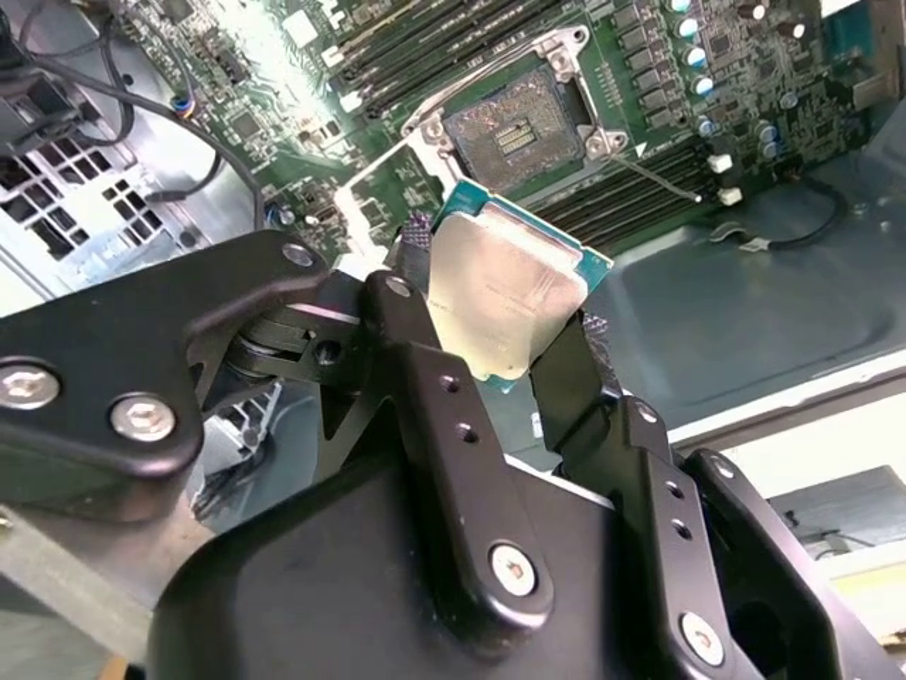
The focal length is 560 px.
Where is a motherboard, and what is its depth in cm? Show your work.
Location: (627, 119)
Edges: (207, 128), (867, 128)
Size in the image = 867 - 207 = 660 px
Real size ≈ 34.2 cm
Distance from the camera = focal length × real size / size in the image = 560 × 34.2 / 660 = 29.0 cm
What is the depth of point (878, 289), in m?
0.22
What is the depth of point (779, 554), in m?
0.09
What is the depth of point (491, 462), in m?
0.08
